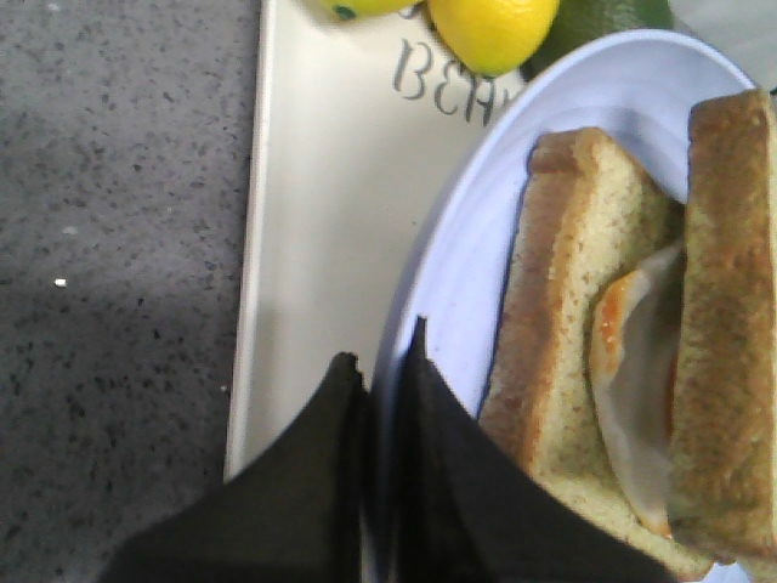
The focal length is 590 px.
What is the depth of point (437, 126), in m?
0.260
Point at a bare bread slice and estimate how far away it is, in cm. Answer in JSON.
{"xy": [724, 446], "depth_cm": 13.2}
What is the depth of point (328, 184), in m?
0.217
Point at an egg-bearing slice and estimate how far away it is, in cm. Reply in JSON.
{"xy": [635, 334], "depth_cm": 15.8}
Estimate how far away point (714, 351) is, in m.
0.142
